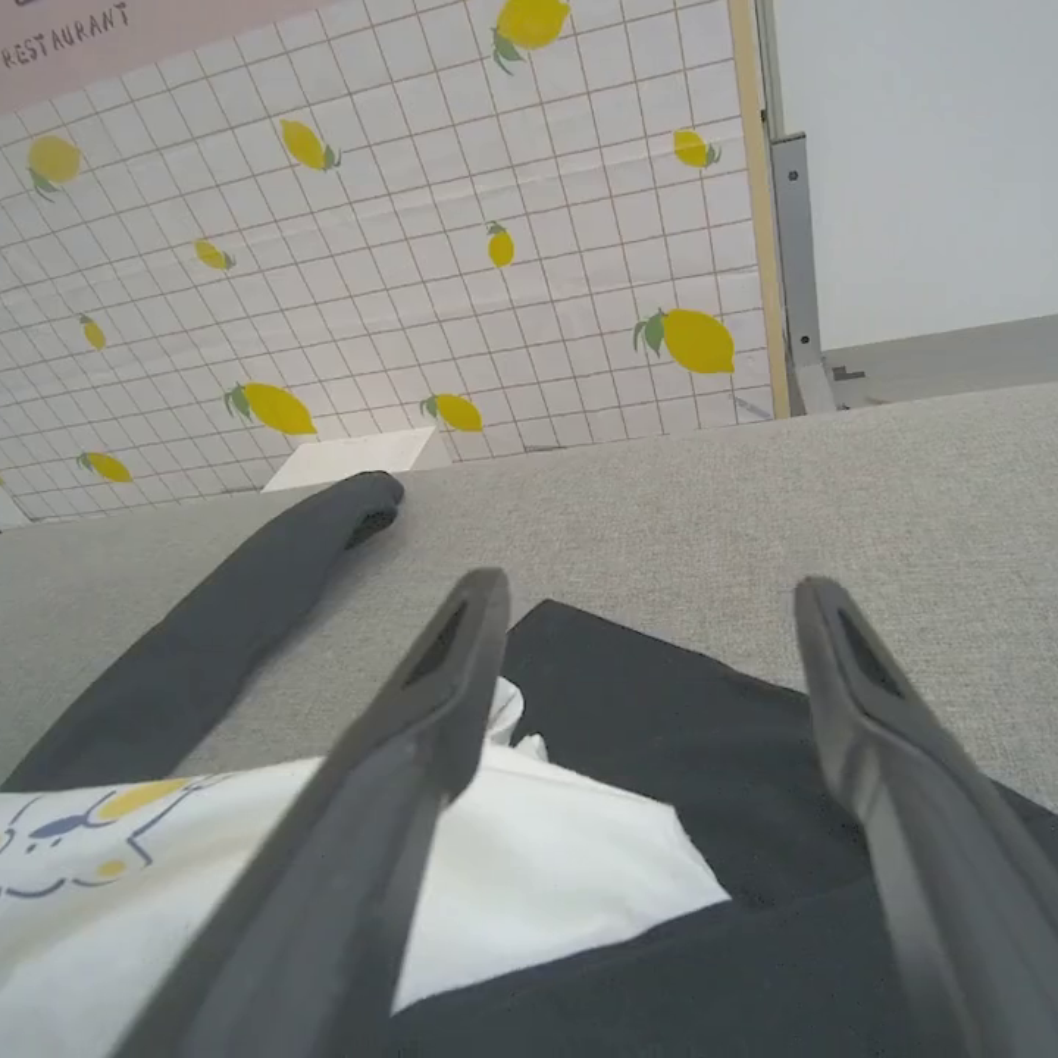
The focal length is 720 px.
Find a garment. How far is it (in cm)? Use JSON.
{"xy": [143, 714], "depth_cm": 28.0}
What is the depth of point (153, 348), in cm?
96.5
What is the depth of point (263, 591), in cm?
32.9
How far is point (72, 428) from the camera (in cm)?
106.7
